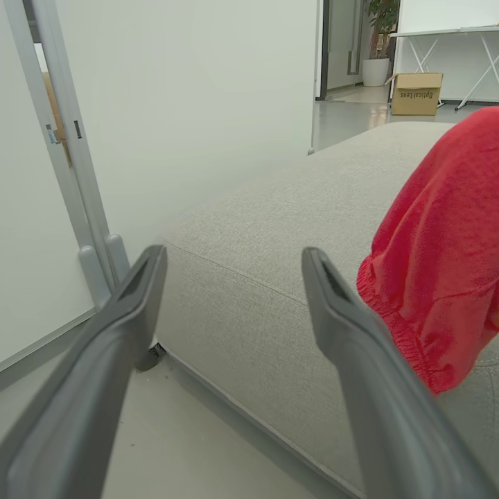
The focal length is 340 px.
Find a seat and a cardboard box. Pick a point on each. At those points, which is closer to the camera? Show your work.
Seat: pixel (280, 257), depth: about 45.1 cm
Cardboard box: pixel (416, 93), depth: about 307.2 cm
Compare the depths: 45.1 < 307.2
Closer: seat
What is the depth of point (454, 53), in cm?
319.2
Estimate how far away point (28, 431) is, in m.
0.054
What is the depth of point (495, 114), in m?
0.179
